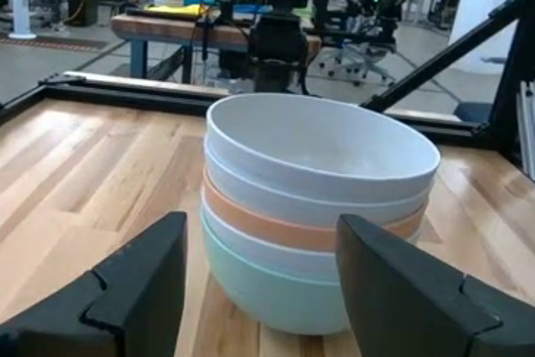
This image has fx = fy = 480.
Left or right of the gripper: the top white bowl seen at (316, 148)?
The top white bowl seen at (316, 148)? right.
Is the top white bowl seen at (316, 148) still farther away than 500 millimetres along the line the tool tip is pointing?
nope
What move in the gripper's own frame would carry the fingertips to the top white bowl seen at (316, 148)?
It's 58 millimetres to the right, 65 millimetres down and 250 millimetres forward.
